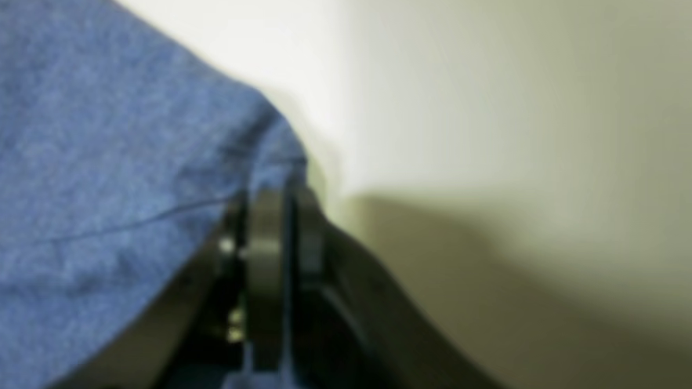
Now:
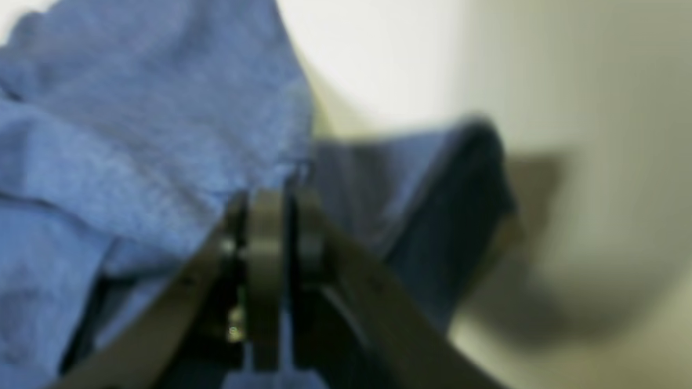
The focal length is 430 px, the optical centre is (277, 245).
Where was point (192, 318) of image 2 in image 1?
on the gripper
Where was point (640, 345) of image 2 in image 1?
out of view
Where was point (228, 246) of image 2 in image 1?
on the gripper
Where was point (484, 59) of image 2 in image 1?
out of view
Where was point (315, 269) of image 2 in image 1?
on the gripper
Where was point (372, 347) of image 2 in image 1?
on the gripper
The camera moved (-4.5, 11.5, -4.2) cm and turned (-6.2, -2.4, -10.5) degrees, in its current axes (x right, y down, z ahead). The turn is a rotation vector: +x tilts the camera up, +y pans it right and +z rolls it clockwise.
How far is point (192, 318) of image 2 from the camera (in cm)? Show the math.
Match in image 1: it moves with the camera, so can't triangulate
Depth ~ 7.4 cm
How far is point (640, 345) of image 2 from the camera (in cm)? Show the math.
Match in image 1: out of view, so can't triangulate
Depth ~ 14.2 cm
